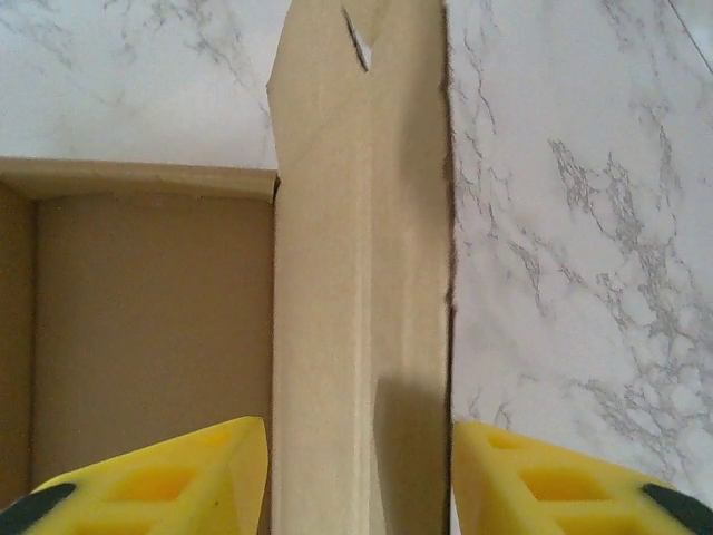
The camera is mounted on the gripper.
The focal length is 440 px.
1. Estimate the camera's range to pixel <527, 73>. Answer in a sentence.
From where the picture was taken, pixel <527, 73> is about 35 cm away.
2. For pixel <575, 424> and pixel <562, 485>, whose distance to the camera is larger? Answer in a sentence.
Looking at pixel <575, 424> and pixel <562, 485>, the one further back is pixel <575, 424>.
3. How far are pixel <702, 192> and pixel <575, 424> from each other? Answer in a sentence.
A straight line from pixel <702, 192> to pixel <575, 424> would be 23 cm long.
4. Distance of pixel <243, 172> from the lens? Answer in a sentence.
The camera is separated from pixel <243, 172> by 26 cm.
